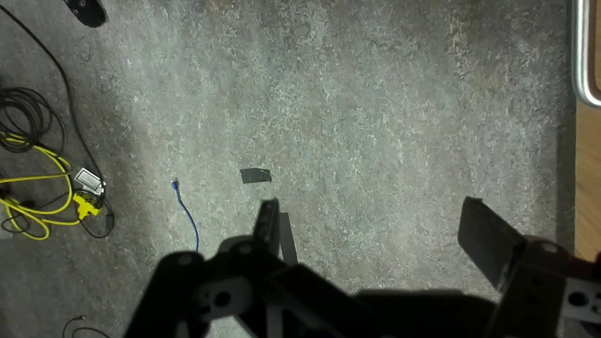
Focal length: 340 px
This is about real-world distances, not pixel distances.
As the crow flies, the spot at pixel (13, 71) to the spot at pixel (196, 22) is 72.7cm.
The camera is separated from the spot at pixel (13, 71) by 118.6cm.
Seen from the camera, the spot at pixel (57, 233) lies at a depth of 143.4cm.
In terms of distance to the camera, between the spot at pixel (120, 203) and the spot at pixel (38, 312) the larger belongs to the spot at pixel (38, 312).
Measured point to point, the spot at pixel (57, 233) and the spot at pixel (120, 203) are 39.0cm apart.
